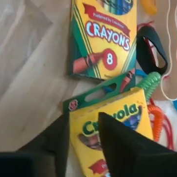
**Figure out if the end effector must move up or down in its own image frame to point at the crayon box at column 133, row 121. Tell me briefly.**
Down, in the image.

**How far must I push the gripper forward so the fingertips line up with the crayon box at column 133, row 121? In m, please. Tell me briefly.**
The crayon box at column 133, row 121: 0.018 m.

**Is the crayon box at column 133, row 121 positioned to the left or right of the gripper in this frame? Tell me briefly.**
Going by the photo, right.

